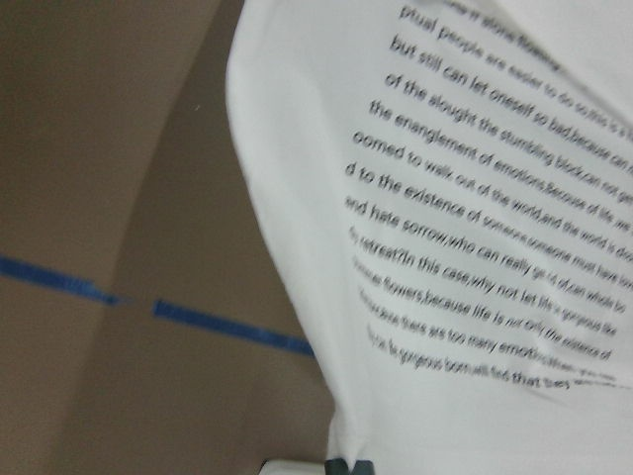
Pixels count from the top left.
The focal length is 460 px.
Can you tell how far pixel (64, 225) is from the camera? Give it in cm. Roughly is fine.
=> about 26 cm
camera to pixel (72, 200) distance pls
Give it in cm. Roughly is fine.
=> about 26 cm
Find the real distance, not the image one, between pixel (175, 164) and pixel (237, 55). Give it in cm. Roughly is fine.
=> about 7 cm
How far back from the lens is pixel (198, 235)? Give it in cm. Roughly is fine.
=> about 29 cm
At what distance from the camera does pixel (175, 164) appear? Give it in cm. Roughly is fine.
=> about 28 cm
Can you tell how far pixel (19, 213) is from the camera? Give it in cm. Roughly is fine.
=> about 26 cm
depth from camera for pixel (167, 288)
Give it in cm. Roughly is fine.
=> about 28 cm
